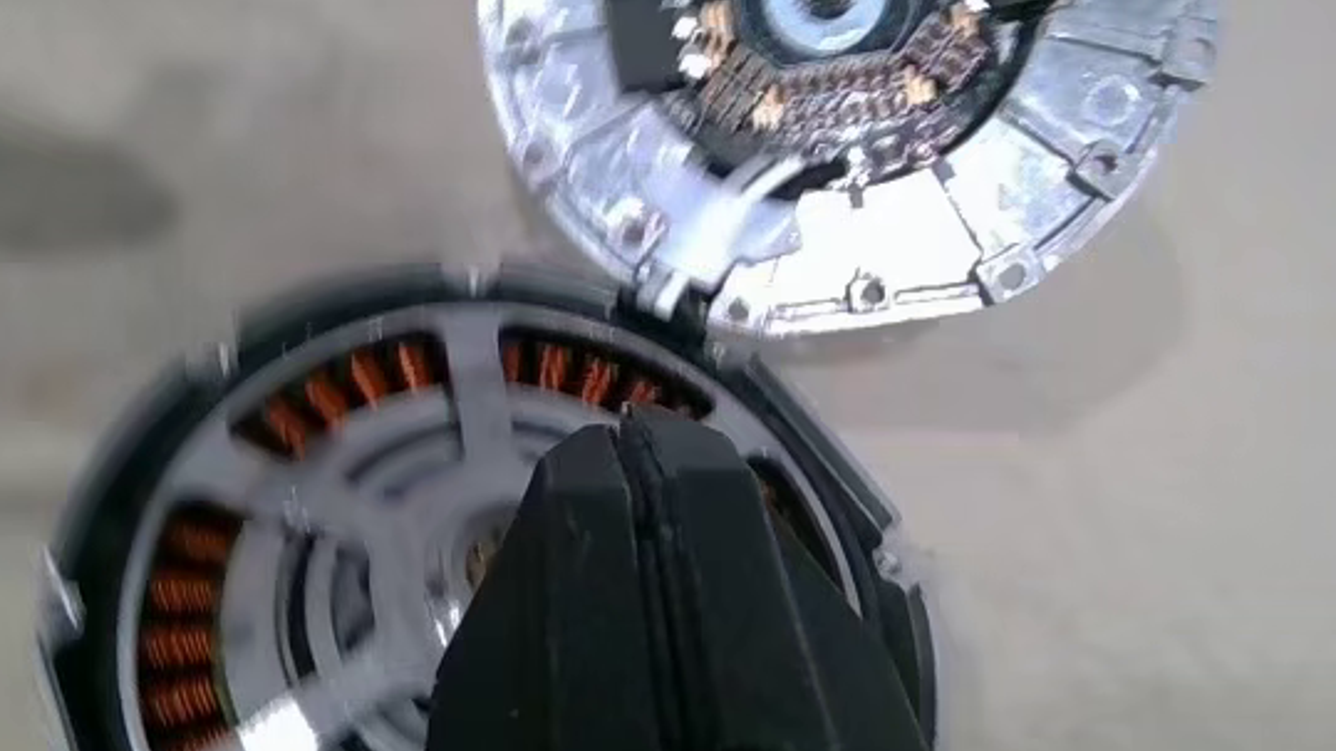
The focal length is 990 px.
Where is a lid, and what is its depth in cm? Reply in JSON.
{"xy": [836, 58], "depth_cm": 13.1}
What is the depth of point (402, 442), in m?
0.119
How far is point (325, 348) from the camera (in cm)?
12.0
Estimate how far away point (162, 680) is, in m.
0.103
